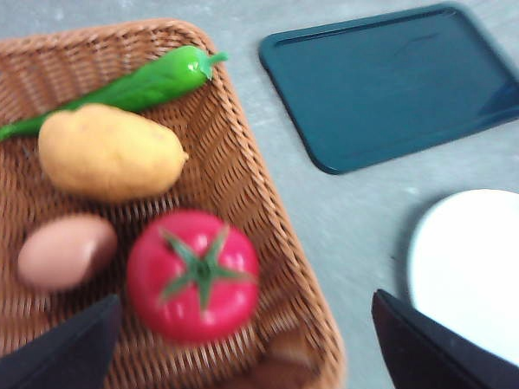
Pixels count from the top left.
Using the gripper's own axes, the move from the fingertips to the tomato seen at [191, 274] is 1.3 in left, 1.6 in down and 3.4 in forward.
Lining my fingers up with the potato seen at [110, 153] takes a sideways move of 3.5 in left.
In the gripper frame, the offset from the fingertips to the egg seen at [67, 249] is 4.4 in left, 1.5 in down and 4.5 in forward.
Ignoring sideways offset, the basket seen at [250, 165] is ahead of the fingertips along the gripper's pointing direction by 6.3 in.
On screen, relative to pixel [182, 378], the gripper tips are higher.
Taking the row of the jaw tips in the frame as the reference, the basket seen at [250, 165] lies above it.
